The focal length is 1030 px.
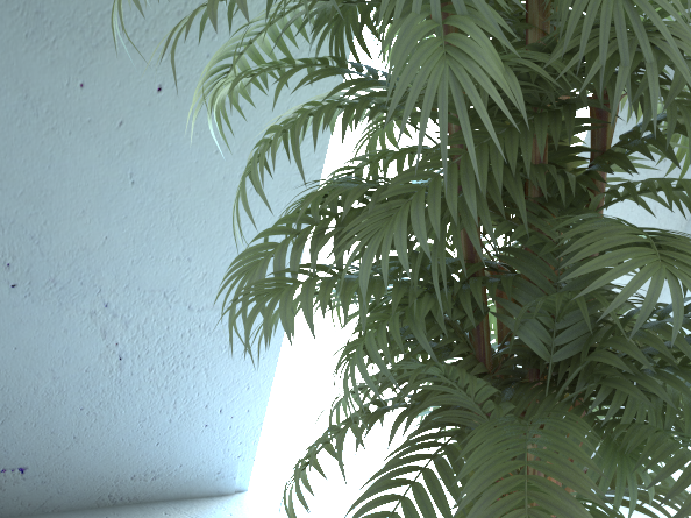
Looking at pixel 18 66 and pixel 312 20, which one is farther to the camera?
pixel 18 66

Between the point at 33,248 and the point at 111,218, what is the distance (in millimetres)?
195

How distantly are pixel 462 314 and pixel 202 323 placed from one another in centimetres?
149

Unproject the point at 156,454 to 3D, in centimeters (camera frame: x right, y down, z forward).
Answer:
(-56, 57, 302)

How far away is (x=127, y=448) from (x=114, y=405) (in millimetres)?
208

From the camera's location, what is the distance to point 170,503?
3.17m

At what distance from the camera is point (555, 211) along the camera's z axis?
1.34m

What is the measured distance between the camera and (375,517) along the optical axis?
1.27m

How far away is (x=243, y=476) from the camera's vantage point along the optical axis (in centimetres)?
322

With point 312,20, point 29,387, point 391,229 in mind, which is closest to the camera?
point 391,229

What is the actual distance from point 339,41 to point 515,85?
561 millimetres

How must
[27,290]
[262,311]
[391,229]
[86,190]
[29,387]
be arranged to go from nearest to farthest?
[391,229] → [262,311] → [86,190] → [27,290] → [29,387]

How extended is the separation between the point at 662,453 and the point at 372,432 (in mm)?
2653

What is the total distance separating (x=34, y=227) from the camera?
7.52ft

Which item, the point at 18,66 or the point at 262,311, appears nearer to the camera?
the point at 262,311

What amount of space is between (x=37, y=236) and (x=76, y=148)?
0.87 feet

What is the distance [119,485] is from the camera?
10.1 ft

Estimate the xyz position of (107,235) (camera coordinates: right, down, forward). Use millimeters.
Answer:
(-555, -54, 2373)

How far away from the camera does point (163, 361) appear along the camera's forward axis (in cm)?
274

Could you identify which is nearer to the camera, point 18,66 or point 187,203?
point 18,66

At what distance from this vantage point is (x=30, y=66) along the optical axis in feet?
6.58

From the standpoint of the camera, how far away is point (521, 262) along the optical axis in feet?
4.27

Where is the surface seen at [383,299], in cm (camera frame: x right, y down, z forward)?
(6, 6, 157)
